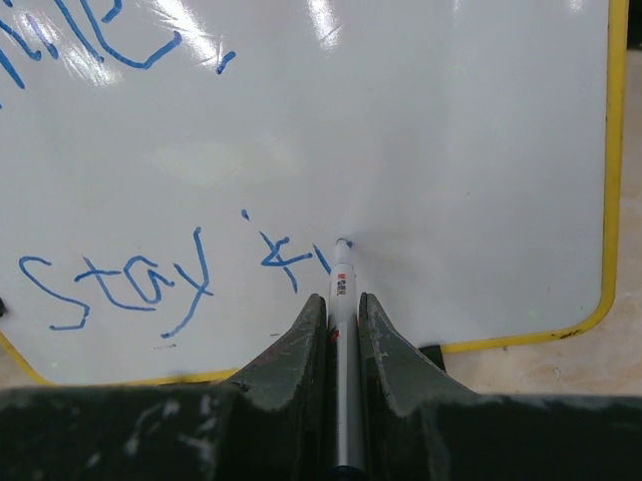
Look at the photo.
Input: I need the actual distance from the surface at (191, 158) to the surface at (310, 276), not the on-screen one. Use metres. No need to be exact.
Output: 0.08
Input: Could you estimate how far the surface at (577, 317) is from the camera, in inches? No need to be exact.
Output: 8
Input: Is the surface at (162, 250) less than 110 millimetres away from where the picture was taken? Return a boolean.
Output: False
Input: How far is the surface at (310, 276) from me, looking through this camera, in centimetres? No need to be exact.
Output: 22
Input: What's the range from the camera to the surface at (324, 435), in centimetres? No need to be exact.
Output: 8
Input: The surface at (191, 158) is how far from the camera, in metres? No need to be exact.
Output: 0.20
